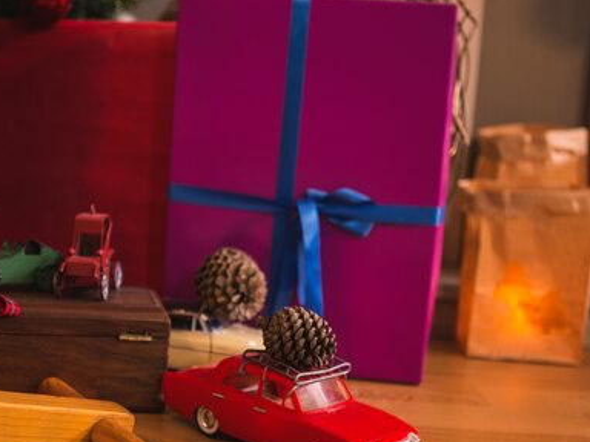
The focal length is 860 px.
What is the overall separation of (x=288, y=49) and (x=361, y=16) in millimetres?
112

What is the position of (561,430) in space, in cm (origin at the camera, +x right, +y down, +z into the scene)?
(34, 27, 112)

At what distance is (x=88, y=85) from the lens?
135cm

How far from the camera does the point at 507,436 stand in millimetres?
1073

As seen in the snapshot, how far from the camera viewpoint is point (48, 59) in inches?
53.3

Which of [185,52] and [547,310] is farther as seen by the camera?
[547,310]

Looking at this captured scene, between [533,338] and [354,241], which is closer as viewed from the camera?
[354,241]

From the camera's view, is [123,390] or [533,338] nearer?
[123,390]

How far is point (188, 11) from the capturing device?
1.24 metres

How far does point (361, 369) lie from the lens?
1.26m

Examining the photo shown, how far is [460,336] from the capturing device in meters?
1.56

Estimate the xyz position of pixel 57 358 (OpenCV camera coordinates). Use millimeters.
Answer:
(-282, 163, 997)

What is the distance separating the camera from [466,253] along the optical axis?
1.52 m

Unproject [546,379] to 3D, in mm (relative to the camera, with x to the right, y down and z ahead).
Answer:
(397, 252, 1381)

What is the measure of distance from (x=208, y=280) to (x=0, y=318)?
29 centimetres

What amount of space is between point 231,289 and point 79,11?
26.4 inches

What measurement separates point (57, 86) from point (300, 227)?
18.4 inches

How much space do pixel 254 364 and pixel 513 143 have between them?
883mm

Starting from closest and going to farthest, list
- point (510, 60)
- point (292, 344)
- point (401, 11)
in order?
1. point (292, 344)
2. point (401, 11)
3. point (510, 60)

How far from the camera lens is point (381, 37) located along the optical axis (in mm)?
1215

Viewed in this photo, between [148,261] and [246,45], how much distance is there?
38cm

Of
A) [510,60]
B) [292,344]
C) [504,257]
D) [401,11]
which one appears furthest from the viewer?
[510,60]

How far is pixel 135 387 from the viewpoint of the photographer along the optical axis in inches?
40.4
